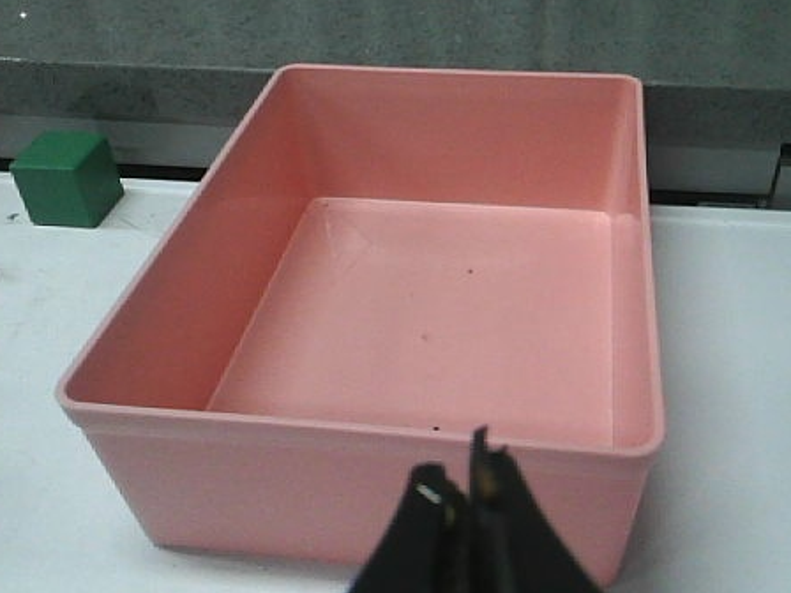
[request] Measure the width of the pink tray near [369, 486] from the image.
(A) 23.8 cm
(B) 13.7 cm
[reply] A
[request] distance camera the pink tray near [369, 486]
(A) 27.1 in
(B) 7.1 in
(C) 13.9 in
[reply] C
